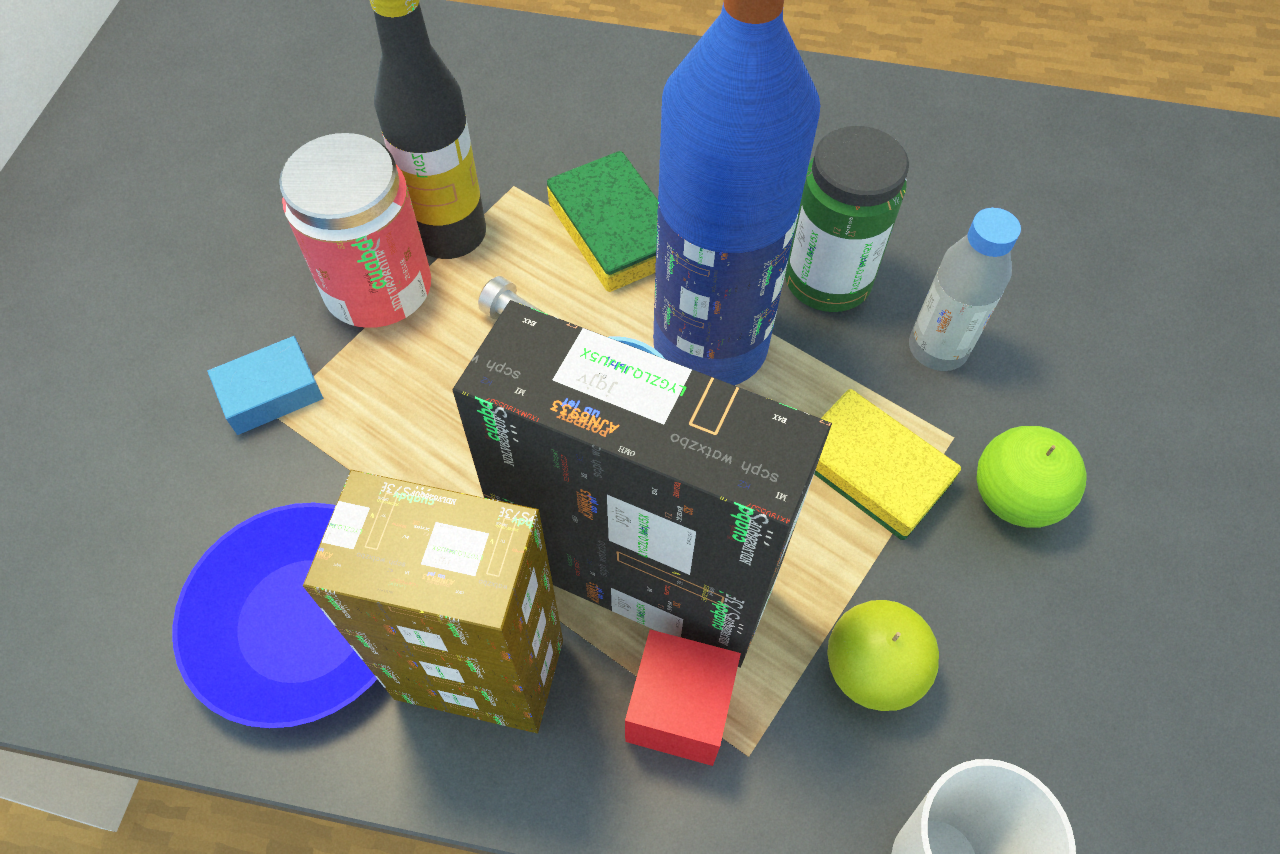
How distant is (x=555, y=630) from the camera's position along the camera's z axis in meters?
0.595

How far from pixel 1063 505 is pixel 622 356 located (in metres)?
0.333

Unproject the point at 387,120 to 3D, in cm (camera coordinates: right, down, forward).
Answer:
(-17.1, -20.8, 67.2)

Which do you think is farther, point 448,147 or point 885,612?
point 448,147

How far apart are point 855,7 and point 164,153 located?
149.8 cm

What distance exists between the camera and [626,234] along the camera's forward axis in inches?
30.23

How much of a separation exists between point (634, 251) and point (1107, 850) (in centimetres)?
50.5

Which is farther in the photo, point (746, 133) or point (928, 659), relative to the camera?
point (928, 659)

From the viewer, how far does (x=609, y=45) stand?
3.009 feet

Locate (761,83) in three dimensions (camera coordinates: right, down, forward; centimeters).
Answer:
(6.2, -17.6, 51.0)

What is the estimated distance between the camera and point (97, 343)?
2.456 feet

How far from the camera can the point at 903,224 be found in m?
0.814

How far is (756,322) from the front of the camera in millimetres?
672

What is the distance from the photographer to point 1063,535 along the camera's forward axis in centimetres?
67.9

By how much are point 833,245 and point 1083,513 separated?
0.833 ft

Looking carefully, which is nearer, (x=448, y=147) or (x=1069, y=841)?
(x=1069, y=841)

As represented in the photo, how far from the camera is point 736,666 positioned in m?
0.575
